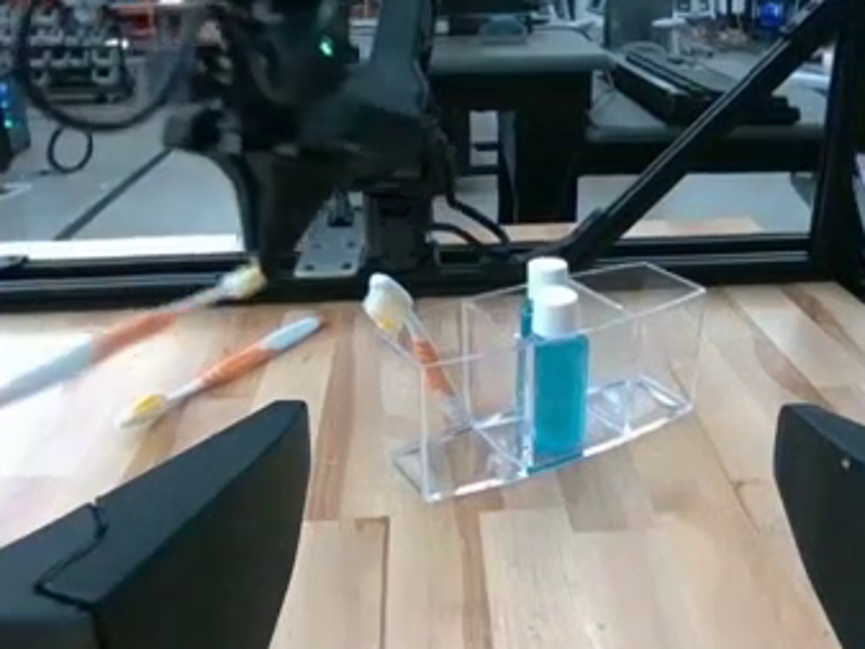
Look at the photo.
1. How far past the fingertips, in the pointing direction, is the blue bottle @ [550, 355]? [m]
~0.279 meters
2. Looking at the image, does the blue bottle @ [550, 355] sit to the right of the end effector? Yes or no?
yes
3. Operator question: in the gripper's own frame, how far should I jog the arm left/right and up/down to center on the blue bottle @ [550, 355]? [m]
0.029 meters to the right; 0.115 meters down
